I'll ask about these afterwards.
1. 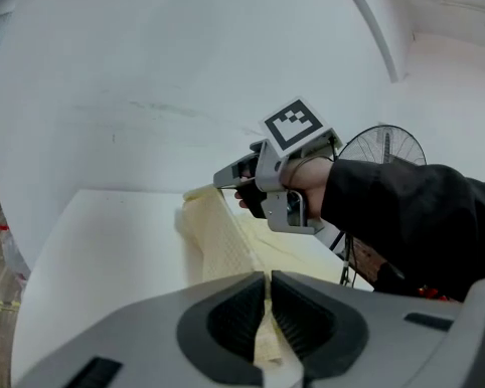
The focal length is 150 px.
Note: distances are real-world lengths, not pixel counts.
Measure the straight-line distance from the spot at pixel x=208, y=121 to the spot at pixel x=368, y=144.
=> 82.1 cm
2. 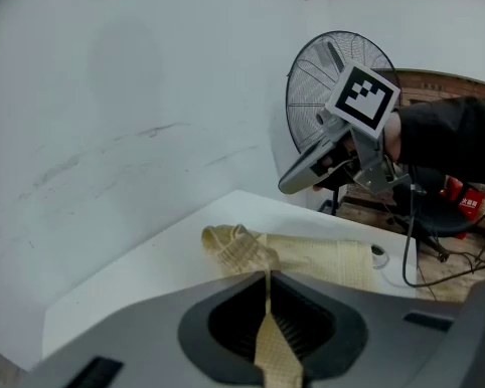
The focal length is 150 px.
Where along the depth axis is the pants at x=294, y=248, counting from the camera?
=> 28.7 cm
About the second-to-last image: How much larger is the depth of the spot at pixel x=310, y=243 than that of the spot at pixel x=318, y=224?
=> 31.9 cm
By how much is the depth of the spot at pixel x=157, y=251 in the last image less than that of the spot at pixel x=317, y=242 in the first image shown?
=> 12.5 cm
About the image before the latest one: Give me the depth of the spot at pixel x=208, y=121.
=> 50.9 cm
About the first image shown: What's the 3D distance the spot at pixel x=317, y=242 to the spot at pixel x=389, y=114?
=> 179.1 cm
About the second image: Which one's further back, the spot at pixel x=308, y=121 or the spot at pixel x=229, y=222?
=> the spot at pixel x=308, y=121
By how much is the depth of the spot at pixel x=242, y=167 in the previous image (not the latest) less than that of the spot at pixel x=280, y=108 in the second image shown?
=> 53.6 cm
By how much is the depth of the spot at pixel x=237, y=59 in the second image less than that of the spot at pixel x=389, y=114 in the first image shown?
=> 58.1 cm
